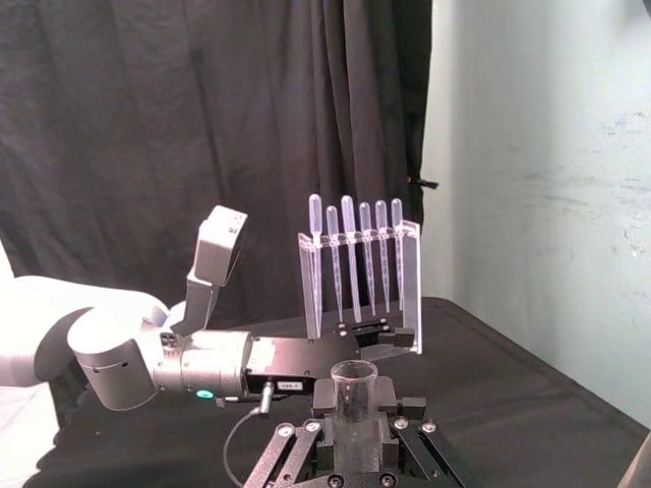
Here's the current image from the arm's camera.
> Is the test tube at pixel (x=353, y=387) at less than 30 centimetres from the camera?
Yes.
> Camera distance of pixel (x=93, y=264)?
114.6 centimetres.
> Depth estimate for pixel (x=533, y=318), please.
97.2 centimetres.
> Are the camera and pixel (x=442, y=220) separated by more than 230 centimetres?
No.
